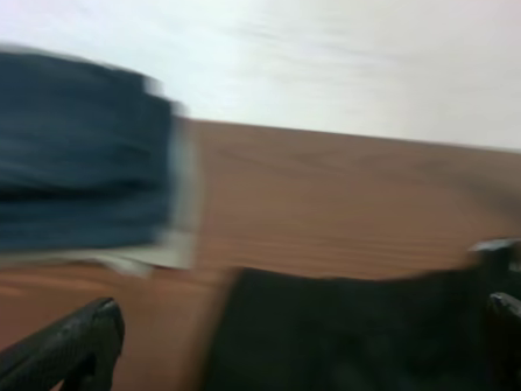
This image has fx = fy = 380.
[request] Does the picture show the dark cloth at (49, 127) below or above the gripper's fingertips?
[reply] above
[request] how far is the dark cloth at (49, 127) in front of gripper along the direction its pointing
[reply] 255 mm
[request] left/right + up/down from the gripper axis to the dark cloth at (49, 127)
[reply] left: 229 mm, down: 34 mm
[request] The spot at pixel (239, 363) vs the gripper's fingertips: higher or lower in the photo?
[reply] lower
